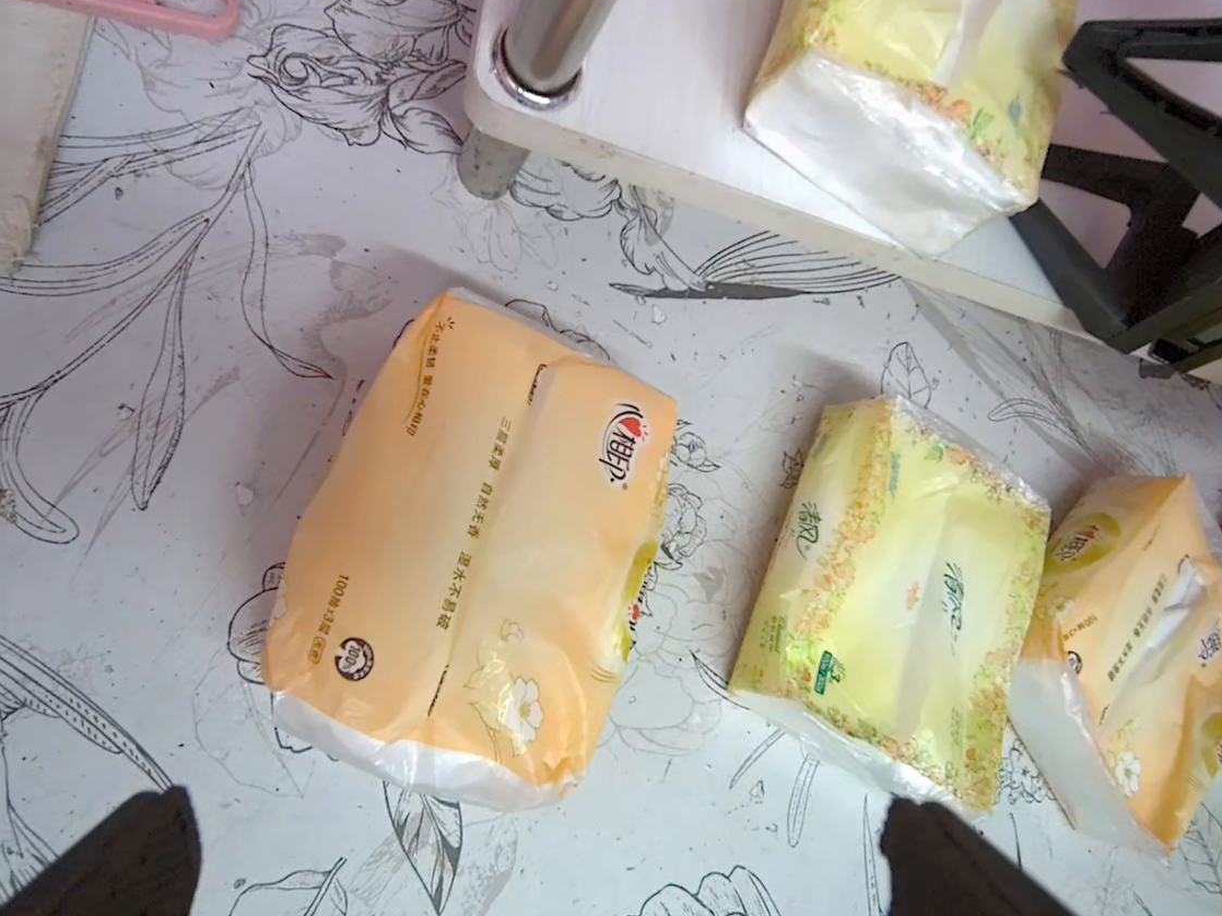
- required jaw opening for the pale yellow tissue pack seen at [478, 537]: 0.10 m
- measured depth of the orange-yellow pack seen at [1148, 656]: 0.31 m
